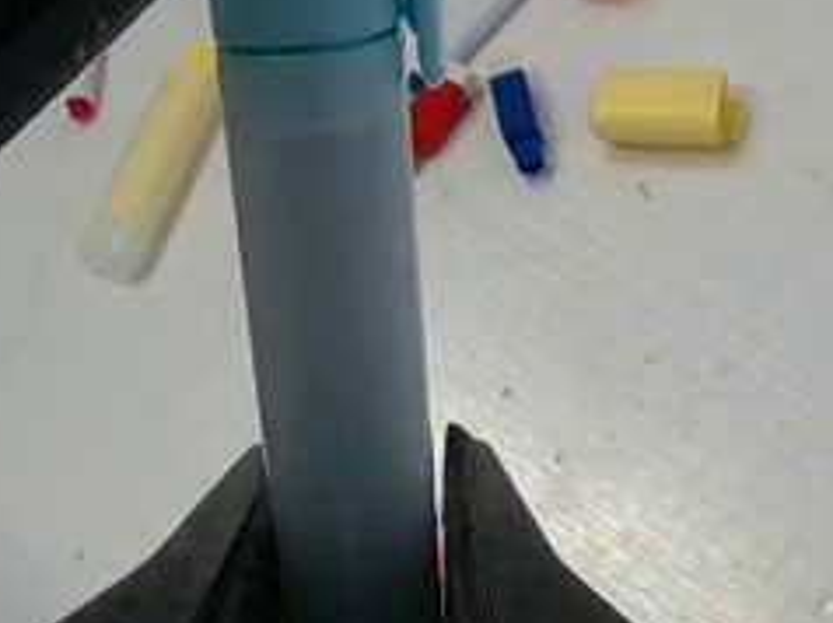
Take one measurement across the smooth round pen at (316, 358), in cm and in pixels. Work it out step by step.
Physical size ≈ 1.4 cm
Edge pixels: (253, 364), (424, 349)
Size in pixels = √((424 − 253)² + (364 − 349)²) = 172 px
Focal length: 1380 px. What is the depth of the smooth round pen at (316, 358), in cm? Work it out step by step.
Distance from the camera = focal length × physical size ÷ size in pixels = 1380 × 1.4 ÷ 172 = 11.2 cm
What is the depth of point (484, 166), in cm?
44.4
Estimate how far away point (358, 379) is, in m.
0.114
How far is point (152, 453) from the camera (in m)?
0.437
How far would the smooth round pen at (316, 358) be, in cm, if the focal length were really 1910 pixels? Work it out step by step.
Distance from the camera = focal length × physical size ÷ size in pixels = 1910 × 1.4 ÷ 172 = 15.5 cm
